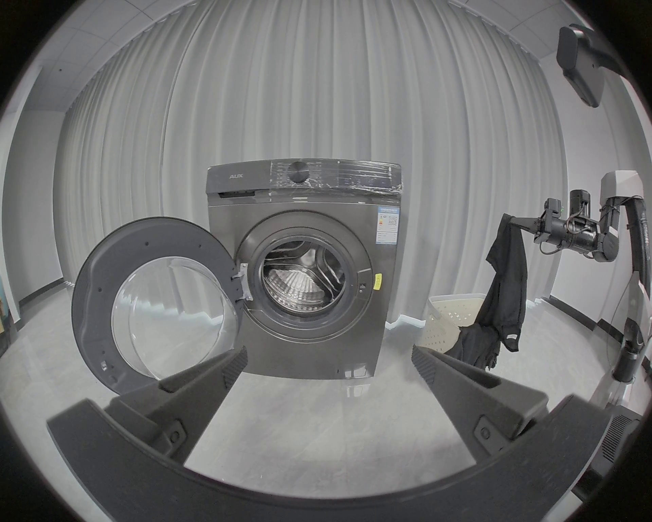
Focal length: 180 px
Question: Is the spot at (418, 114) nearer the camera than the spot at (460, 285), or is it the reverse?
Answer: spot at (418, 114)

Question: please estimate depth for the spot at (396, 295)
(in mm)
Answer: 1036

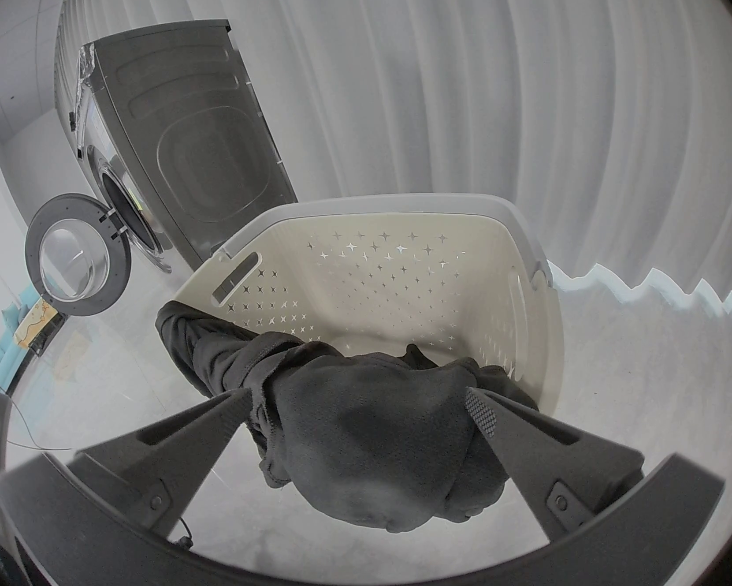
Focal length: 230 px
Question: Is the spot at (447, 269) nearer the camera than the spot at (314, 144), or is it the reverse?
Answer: spot at (447, 269)

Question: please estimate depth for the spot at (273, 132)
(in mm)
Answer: 545

